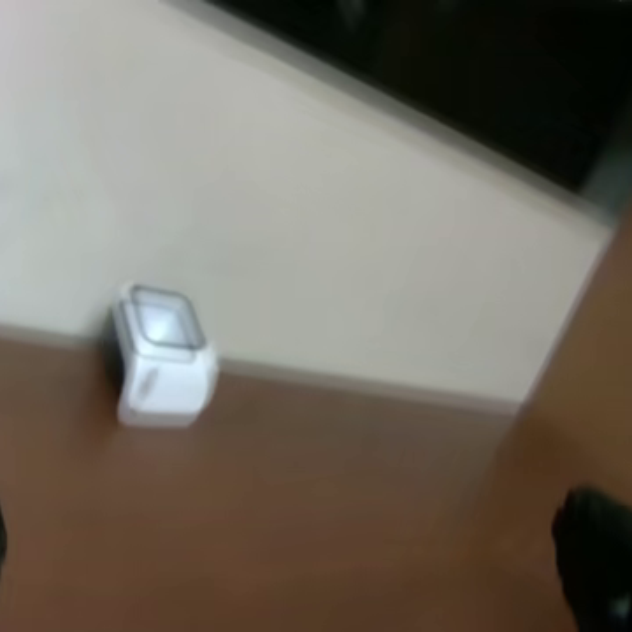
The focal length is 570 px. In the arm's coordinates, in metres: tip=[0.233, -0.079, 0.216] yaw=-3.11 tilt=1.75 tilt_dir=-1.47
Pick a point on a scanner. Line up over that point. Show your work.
Scanner: at (162, 357)
Spot straight below the gripper: below the picture
Error right in the picture ≈ -0.050 m
Error up in the picture ≈ 0.414 m
Picture right, in the arm's axes = (cos(yaw), sin(yaw)) = (cos(-3.11), sin(-3.11)) = (-1.000, -0.032)
Picture up, in the arm's axes = (-sin(yaw), cos(yaw)) = (0.032, -1.000)
Move = error right × picture right + error up × picture up = -0.050 × (-1.000, -0.032) + 0.414 × (0.032, -1.000) = (0.063, -0.412) m
New position = tip + move = (0.233, -0.079) + (0.063, -0.412) = (0.296, -0.491) m
Length of the move = √(0.063² + (-0.412)²) = 0.417 m
Lined up already (within 0.02 m)? 0.417 ≥ 0.02, so no
